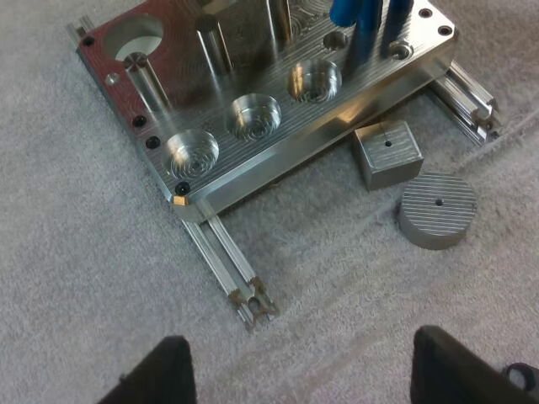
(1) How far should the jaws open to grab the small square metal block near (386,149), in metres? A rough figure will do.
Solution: 0.04
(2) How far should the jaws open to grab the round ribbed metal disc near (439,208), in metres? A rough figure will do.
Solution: 0.05
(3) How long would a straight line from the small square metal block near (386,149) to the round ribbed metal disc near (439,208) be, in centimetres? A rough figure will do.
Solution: 6
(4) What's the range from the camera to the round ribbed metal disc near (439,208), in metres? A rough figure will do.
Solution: 0.35
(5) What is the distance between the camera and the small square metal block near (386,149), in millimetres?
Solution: 375
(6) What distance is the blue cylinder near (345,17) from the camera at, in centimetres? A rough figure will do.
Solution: 31
